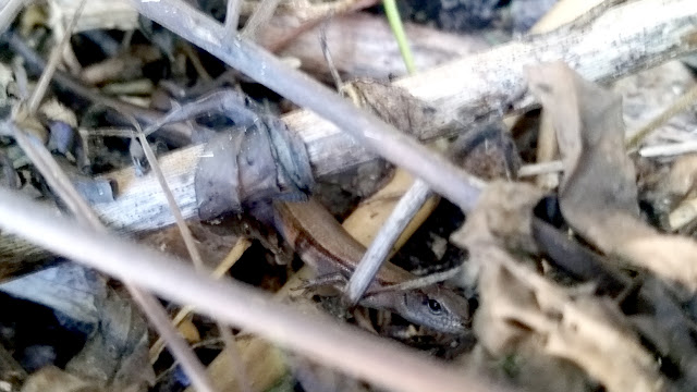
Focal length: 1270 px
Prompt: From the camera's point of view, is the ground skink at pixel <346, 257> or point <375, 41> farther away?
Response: point <375, 41>

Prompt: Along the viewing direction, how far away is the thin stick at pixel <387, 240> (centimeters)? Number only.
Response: 22.1

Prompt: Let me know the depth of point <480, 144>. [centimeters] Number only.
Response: 23.4

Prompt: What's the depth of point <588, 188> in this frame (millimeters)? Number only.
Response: 201

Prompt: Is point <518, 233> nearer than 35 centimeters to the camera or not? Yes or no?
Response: yes

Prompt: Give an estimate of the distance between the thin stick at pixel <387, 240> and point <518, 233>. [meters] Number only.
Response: 0.031

